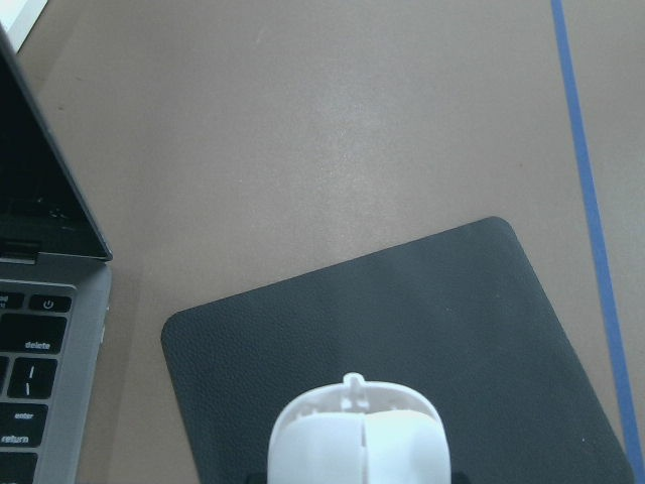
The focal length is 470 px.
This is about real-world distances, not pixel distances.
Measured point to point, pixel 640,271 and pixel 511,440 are 143 mm apart.
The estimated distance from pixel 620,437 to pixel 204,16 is 345 mm.
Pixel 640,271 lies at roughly 295 mm from the camera.
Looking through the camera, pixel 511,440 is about 242 mm away.
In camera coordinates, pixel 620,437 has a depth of 255 mm.
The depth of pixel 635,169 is 323 mm.
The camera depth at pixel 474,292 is 266 mm.
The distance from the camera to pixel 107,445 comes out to 204 mm.
